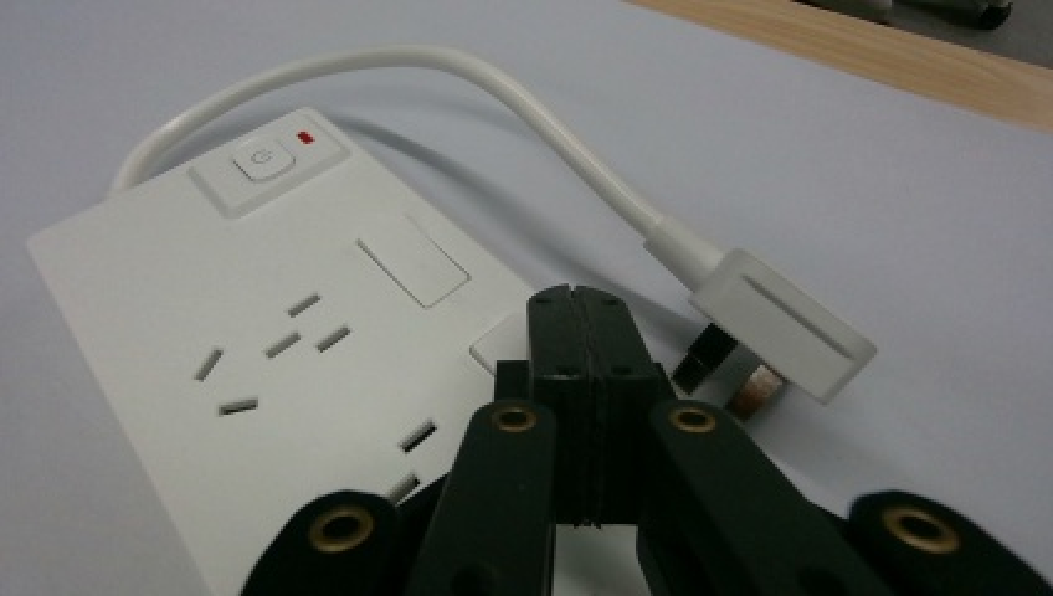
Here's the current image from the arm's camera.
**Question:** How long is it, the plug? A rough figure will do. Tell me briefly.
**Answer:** 5 centimetres.

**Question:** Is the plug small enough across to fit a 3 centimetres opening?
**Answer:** yes

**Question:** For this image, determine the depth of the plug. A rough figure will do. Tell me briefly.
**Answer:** 11 centimetres from the camera.

